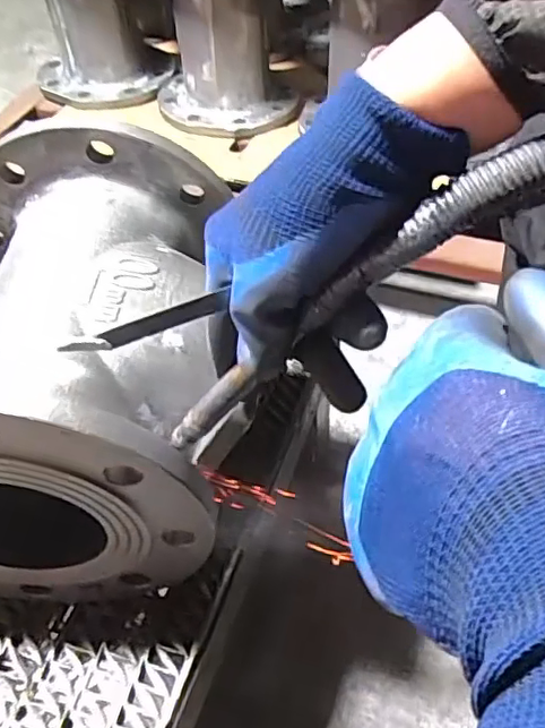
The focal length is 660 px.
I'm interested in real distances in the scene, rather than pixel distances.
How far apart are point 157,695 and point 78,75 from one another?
2.874 feet

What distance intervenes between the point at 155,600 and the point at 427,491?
324 millimetres

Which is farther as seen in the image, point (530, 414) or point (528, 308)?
point (528, 308)

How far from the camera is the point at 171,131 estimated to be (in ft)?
3.11

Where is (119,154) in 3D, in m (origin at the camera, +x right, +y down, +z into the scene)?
(-0.105, -0.145, 0.450)

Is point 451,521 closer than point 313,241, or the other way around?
point 451,521

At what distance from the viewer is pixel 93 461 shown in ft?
1.05

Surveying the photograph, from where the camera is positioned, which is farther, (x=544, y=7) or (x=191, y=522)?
(x=191, y=522)

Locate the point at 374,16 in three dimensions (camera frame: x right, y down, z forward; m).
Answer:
(0.126, -0.428, 0.767)

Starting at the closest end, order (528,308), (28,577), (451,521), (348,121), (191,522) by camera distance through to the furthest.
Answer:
(451,521)
(528,308)
(348,121)
(191,522)
(28,577)

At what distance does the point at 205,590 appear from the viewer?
0.46m

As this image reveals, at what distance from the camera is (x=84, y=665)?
17.18 inches

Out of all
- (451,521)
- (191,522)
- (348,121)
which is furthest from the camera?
(191,522)

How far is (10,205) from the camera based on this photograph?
48.5cm

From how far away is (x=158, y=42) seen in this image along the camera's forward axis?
107.4 cm

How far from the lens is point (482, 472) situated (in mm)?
167

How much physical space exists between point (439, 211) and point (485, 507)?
0.447 ft

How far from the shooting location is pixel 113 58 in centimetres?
95.9

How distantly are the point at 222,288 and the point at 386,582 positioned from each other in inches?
6.37

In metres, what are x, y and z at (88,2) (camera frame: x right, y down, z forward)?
(-0.257, -0.504, 0.894)

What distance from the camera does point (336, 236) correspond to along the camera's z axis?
265mm

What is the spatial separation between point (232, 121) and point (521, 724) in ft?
2.95

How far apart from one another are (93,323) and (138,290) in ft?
0.12
